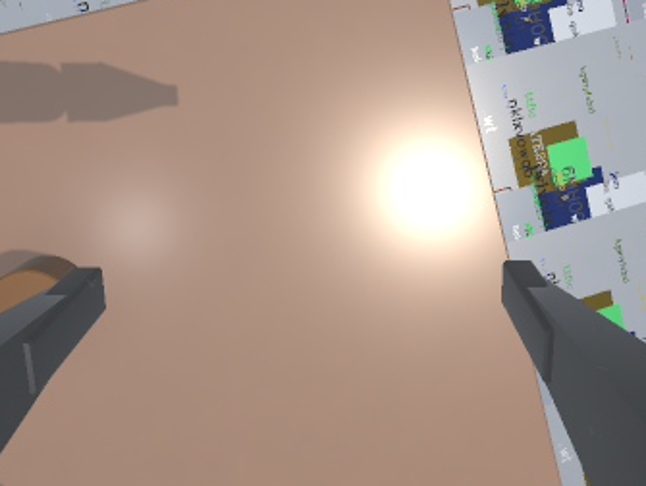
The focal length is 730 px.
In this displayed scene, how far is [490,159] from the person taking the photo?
118.2 centimetres

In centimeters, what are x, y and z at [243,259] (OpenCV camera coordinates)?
(-5.0, 1.0, 47.1)

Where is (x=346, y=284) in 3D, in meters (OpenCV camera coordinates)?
(0.015, 0.027, 0.480)

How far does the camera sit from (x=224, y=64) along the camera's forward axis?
0.45 meters

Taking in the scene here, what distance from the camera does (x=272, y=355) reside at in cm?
48.4

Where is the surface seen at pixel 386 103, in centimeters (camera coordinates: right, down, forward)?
(4.1, -8.9, 46.1)

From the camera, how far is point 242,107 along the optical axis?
1.488 feet

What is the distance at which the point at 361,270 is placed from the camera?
48.0 centimetres

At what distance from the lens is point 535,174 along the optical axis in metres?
1.19

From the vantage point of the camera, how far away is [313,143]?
46.2 cm

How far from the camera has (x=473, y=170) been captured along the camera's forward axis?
47.4 centimetres

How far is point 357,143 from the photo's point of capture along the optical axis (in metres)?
0.46
